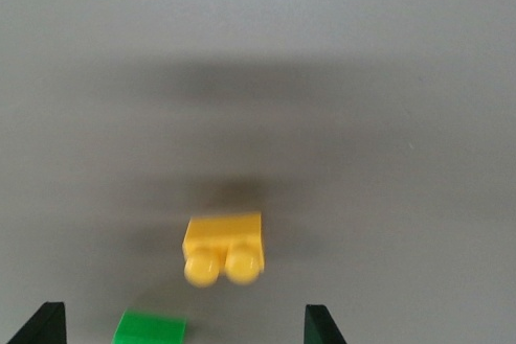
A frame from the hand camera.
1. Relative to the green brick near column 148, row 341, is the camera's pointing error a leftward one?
no
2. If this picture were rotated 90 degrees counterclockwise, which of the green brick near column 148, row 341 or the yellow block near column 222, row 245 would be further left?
the yellow block
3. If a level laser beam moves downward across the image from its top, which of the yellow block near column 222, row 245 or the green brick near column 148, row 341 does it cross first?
the yellow block
